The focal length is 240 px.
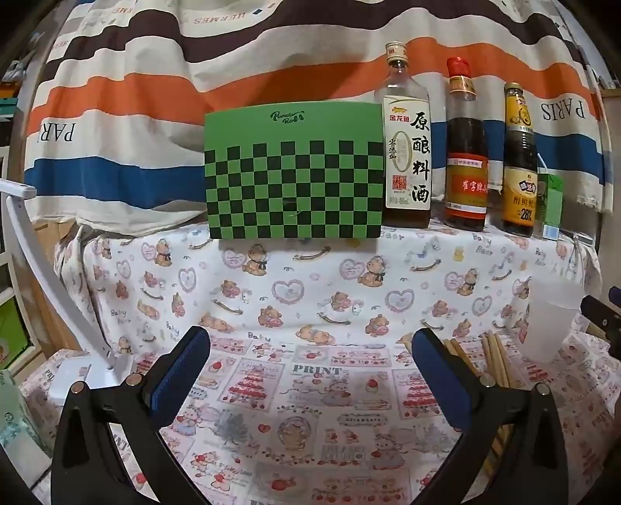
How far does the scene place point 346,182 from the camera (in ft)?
0.685

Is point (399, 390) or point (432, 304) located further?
point (432, 304)

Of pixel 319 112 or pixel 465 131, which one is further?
pixel 465 131

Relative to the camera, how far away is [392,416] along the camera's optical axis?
0.175 meters

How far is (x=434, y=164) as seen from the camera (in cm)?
27.5

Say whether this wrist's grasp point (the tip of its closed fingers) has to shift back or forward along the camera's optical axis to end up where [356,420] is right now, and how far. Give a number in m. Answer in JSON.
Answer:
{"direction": "forward", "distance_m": 0.045}

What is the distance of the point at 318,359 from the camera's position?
0.265 m

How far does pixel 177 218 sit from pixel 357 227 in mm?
251

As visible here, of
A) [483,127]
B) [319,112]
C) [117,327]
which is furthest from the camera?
[117,327]

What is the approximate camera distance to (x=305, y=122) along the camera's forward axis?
0.626ft

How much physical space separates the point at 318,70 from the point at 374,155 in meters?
0.189

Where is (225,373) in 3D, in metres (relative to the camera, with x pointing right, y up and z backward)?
(-0.094, -0.128, -0.236)

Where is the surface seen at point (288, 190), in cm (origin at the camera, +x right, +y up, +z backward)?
(-1.9, 6.4, -21.4)

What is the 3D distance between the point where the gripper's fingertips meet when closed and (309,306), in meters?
0.146

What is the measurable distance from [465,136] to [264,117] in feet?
0.820

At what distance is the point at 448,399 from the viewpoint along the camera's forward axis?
2.52 inches

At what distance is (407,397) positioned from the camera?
0.638 ft

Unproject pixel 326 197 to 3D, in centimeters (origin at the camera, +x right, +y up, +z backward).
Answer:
(1.6, 5.7, -21.5)

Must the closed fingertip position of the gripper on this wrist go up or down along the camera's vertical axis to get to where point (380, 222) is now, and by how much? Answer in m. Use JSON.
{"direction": "up", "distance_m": 0.070}

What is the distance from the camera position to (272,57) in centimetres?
21.8

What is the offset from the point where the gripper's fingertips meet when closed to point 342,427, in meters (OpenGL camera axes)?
(0.029, -0.112, -0.038)

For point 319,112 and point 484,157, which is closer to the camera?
point 319,112

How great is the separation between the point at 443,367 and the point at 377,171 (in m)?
0.179

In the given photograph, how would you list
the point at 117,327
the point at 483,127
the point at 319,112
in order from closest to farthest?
the point at 319,112 < the point at 483,127 < the point at 117,327

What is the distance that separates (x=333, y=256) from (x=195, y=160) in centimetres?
22.6

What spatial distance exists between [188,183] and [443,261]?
341 mm

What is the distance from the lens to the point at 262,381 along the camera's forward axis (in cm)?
22.7
